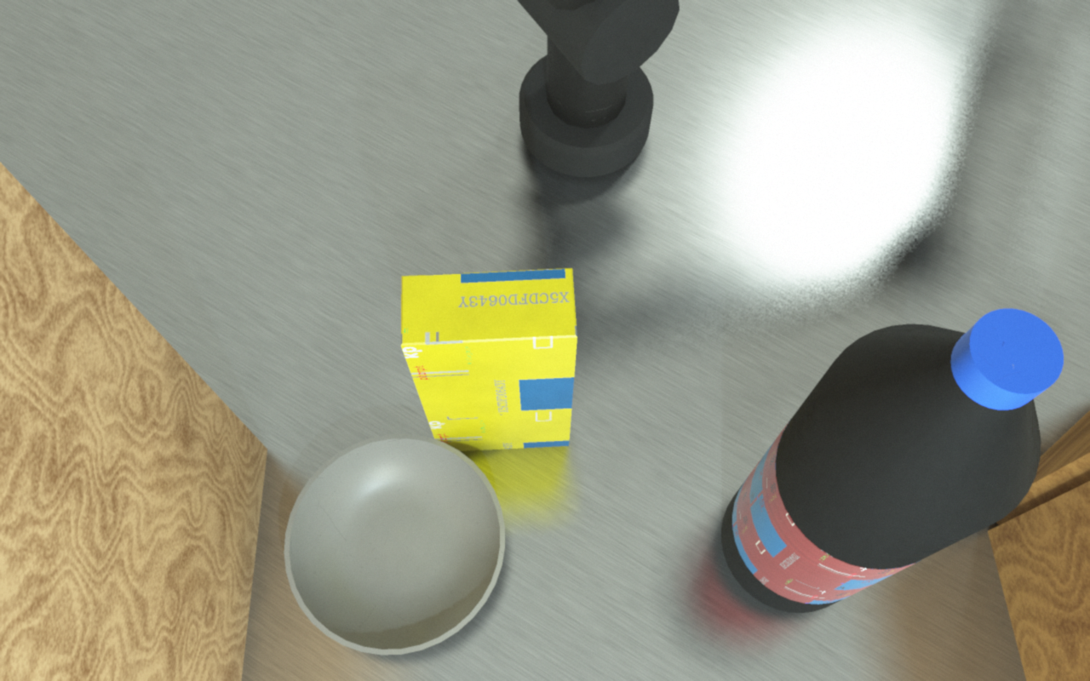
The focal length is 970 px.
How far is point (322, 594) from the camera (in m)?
0.574
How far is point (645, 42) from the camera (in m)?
0.599
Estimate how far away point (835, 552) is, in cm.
43.7
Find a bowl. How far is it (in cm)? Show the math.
Location: (394, 544)
Edge pixels: (284, 544), (504, 544)
Size in the image = 504 − 284 = 220 px
Actual size ≈ 12.9 cm
Depth = focal length × actual size ÷ size in the image = 970 × 12.9 ÷ 220 = 56.9 cm
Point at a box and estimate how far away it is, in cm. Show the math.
Location: (492, 356)
Edge pixels: (408, 364), (575, 356)
Size in the image = √((575 − 408)² + (364 − 356)²) = 167 px
Actual size ≈ 8.3 cm
Depth = focal length × actual size ÷ size in the image = 970 × 8.3 ÷ 167 = 48.2 cm
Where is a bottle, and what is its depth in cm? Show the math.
Location: (893, 459)
Edge pixels: (843, 351), (941, 549)
Size in the image = √((941 − 843)² + (549 − 351)²) = 221 px
Actual size ≈ 8.7 cm
Depth = focal length × actual size ÷ size in the image = 970 × 8.7 ÷ 221 = 38.2 cm
